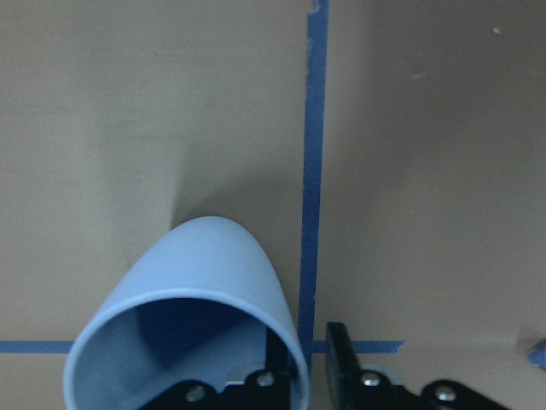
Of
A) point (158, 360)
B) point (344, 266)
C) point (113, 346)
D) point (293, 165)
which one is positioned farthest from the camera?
point (344, 266)

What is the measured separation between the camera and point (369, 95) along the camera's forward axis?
202mm

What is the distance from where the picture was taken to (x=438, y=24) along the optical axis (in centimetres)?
19.1

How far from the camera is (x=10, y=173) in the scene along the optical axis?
21.4cm

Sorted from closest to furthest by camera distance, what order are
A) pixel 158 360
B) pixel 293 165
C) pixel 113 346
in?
pixel 113 346 < pixel 158 360 < pixel 293 165

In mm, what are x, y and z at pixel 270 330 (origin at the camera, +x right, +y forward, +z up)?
(-2, 149, -47)

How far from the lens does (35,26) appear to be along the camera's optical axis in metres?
0.19

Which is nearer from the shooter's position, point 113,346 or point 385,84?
point 113,346

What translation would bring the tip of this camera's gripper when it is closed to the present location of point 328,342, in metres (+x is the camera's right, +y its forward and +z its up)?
(0.008, -0.009, 0.005)

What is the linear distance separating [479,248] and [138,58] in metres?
0.21

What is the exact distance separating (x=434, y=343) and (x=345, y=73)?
180 millimetres

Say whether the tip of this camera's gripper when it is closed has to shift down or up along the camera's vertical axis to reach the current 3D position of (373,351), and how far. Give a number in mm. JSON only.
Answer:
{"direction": "down", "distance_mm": 37}

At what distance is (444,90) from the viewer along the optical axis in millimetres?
202

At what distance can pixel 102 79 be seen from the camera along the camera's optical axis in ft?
0.65

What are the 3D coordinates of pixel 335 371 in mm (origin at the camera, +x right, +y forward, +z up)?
(21, 135, -56)

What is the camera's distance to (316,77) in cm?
19.9

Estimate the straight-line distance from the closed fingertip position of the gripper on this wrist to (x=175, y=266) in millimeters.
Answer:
62

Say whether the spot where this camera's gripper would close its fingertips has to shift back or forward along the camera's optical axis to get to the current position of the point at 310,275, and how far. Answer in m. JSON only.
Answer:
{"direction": "forward", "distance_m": 0.078}

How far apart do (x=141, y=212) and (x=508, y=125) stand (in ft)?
0.67

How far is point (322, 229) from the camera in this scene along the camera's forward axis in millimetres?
228

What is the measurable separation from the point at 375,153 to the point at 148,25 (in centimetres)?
13.1

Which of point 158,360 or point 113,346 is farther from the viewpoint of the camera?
point 158,360

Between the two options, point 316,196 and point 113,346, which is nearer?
point 113,346

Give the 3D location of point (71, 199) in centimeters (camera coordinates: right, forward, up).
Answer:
(-11.3, 22.0, 0.4)

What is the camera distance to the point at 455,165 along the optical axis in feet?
0.71

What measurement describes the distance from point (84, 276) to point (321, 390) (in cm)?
17.2

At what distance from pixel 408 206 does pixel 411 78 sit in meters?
0.07
